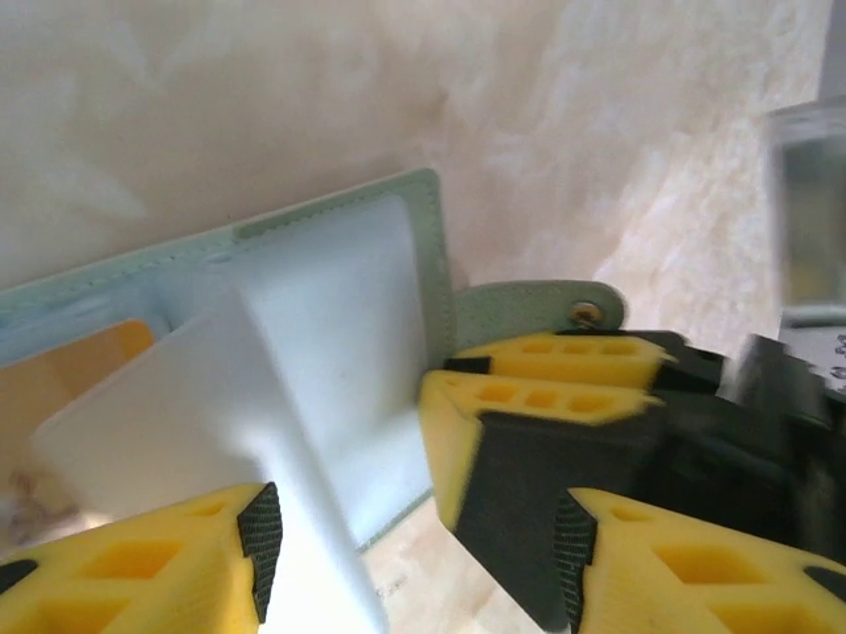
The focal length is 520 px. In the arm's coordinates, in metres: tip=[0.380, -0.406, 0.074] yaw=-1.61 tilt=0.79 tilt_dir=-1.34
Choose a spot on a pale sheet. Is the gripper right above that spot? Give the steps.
Pale sheet: pixel (200, 411)
Where the gripper would land: (283, 424)
Error right in the image: about -0.020 m
Error up in the image: about 0.010 m
Image right, in the arm's axes = (cos(yaw), sin(yaw)) = (cos(-1.61), sin(-1.61)) = (-0.039, -0.999)
Image up, in the arm's axes = (-sin(yaw), cos(yaw)) = (0.999, -0.039)
Move = error right * image right + error up * image up = -0.020 * (-0.039, -0.999) + 0.010 * (0.999, -0.039) = (0.011, 0.020) m
New position = tip + move = (0.380, -0.406) + (0.011, 0.020) = (0.391, -0.386) m
Length of the move = sqrt(0.011^2 + 0.020^2) = 0.023 m
Lined up (within 0.02 m)? 0.023 >= 0.02, so no
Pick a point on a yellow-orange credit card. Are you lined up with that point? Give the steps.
Yellow-orange credit card: pixel (79, 363)
Where the gripper would land: (283, 424)
Error right in the image: about -0.040 m
Error up in the image: about 0.025 m
Image right, in the arm's axes = (cos(yaw), sin(yaw)) = (cos(-1.61), sin(-1.61)) = (-0.039, -0.999)
Image up, in the arm's axes = (-sin(yaw), cos(yaw)) = (0.999, -0.039)
Move = error right * image right + error up * image up = -0.040 * (-0.039, -0.999) + 0.025 * (0.999, -0.039) = (0.027, 0.039) m
New position = tip + move = (0.380, -0.406) + (0.027, 0.039) = (0.407, -0.367) m
Length of the move = sqrt(0.027^2 + 0.039^2) = 0.047 m
Lined up (within 0.02 m)? 0.047 >= 0.02, so no
